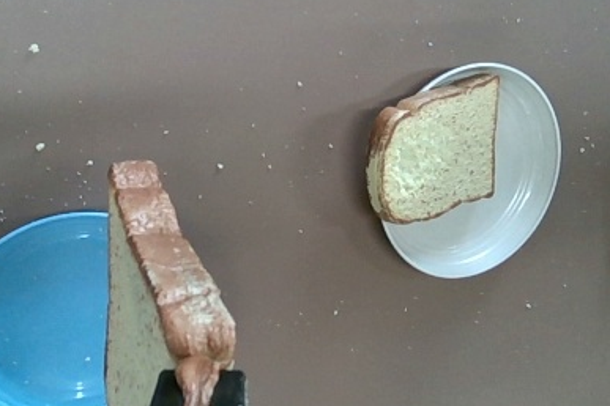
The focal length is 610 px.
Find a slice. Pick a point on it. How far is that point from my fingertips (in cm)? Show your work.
Where the fingertips would meet: pixel (200, 405), depth: about 16.4 cm
Slice: pixel (431, 159), depth: about 50.2 cm
Forward = object depth - fingertip depth = 50.2 - 16.4 = 33.8 cm
Right of the fingertips: about 16.8 cm
Down from the fingertips: about -7.5 cm
Distance = sqrt(forward^2 + right^2 + down^2) = sqrt(33.8^2 + 16.8^2 + (-7.5)^2) = 38.5 cm
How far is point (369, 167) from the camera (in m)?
0.48
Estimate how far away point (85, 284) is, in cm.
46.2
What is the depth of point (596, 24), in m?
0.58
